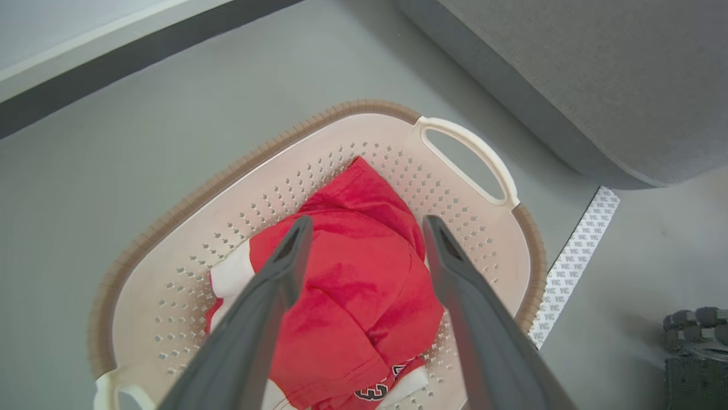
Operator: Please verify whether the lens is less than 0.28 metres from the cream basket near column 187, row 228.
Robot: Yes
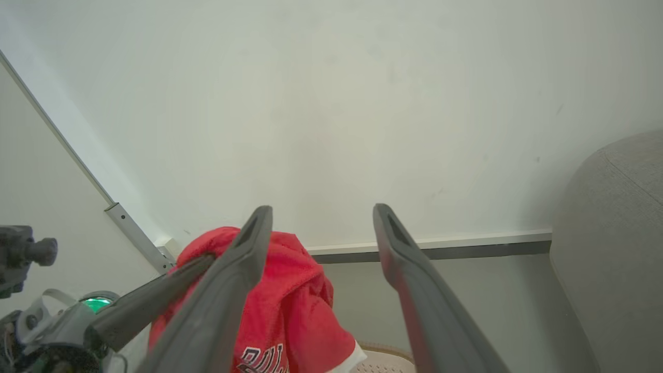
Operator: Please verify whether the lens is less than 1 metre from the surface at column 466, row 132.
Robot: Yes
